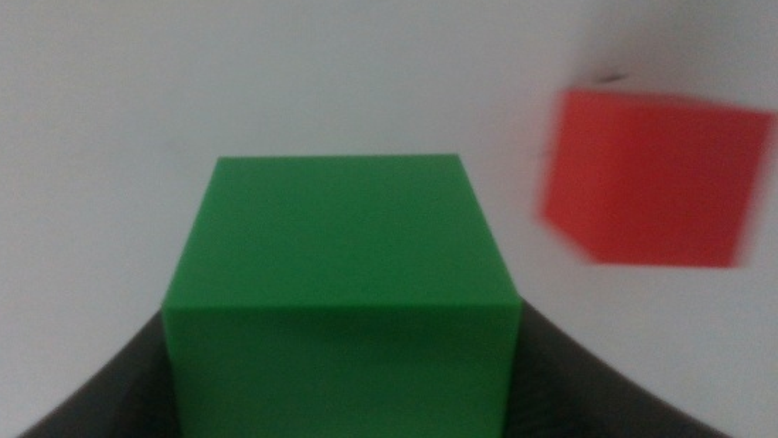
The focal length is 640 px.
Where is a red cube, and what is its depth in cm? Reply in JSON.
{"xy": [654, 179], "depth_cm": 17.9}
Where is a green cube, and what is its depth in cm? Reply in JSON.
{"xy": [339, 288], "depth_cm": 10.5}
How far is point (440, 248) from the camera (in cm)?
11.7
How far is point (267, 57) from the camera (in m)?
0.229
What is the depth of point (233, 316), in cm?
10.0
